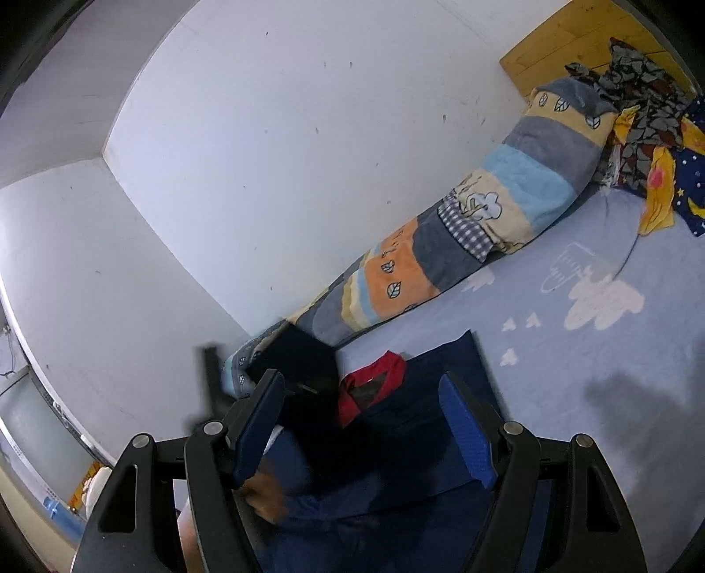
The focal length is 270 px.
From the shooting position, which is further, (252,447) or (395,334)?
(395,334)

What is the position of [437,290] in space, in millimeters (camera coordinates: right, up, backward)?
(174, 26, -584)

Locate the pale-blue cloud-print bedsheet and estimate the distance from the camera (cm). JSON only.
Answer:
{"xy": [573, 352], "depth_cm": 24.1}

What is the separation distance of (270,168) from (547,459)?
1239 mm

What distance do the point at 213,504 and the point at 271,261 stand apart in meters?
1.291

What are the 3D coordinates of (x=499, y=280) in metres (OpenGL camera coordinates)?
(0.270, 0.042, -0.476)

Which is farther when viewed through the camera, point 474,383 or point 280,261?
point 280,261

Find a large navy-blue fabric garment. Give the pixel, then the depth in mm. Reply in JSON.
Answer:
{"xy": [423, 423], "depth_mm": 339}

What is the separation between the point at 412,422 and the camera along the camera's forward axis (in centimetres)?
35.4

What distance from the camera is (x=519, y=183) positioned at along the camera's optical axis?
451 millimetres

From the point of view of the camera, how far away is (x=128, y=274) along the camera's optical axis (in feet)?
3.329

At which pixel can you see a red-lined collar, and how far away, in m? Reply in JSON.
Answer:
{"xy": [375, 379], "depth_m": 0.503}

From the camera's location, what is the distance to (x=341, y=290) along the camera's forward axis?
763 mm

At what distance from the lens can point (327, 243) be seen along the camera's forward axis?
1.170 metres

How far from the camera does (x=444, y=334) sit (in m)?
0.484

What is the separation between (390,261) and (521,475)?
2.078ft

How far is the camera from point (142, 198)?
1.157 m

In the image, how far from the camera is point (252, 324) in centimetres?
146.8

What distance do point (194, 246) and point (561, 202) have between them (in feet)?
5.092

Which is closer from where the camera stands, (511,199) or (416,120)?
(511,199)
